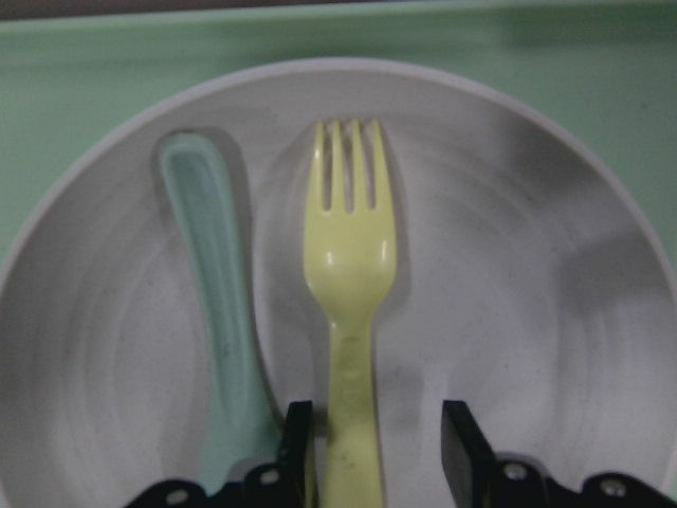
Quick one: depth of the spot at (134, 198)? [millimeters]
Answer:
136
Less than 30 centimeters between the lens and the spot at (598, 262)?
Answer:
Yes
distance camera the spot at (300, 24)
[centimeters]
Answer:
14
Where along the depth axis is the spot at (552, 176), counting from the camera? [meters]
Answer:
0.14
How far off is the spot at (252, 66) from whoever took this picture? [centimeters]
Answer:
14
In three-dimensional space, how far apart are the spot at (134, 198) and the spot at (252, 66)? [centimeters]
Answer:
5
